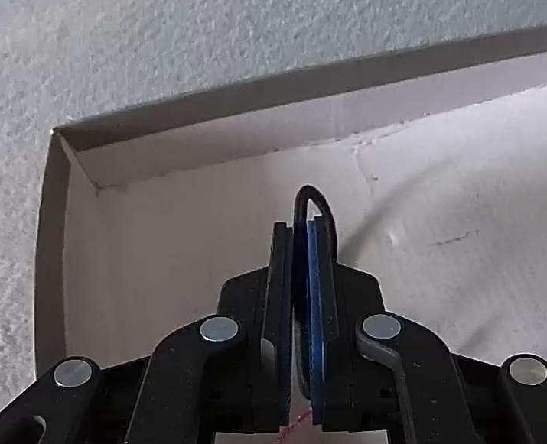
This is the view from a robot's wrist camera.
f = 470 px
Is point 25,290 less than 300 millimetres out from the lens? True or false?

true

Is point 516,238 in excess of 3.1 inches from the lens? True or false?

true

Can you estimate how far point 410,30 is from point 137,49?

From point 137,49 to point 410,30 it is 14.0 centimetres.

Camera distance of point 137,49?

From the lens, point 137,49 is about 21.8 centimetres away.

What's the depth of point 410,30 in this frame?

Seen from the camera, point 410,30 lies at a depth of 21.9 centimetres.

